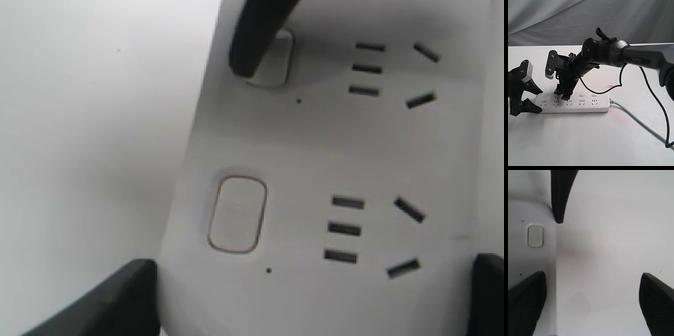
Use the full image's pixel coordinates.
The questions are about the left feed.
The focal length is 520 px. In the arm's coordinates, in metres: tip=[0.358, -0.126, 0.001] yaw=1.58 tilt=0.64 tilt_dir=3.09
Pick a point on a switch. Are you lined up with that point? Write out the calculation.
Switch: pixel (277, 64)
Spot straight below the gripper: (310, 317)
Offset right in the image ~ -0.010 m
Offset up in the image ~ 0.061 m
Image right, in the arm's axes = (cos(yaw), sin(yaw)) = (cos(1.58), sin(1.58)) = (-0.009, 1.000)
Image up, in the arm's axes = (-sin(yaw), cos(yaw)) = (-1.000, -0.009)
Move = offset right * image right + offset up * image up = -0.010 * (-0.009, 1.000) + 0.061 * (-1.000, -0.009) = (-0.061, -0.011) m
Goal = tip + move = (0.358, -0.126) + (-0.061, -0.011) = (0.297, -0.137) m
Distance to move = sqrt((-0.061)**2 + (-0.011)**2) = 0.062 m
Lined up (within 0.02 m)? 0.062 >= 0.02, so no
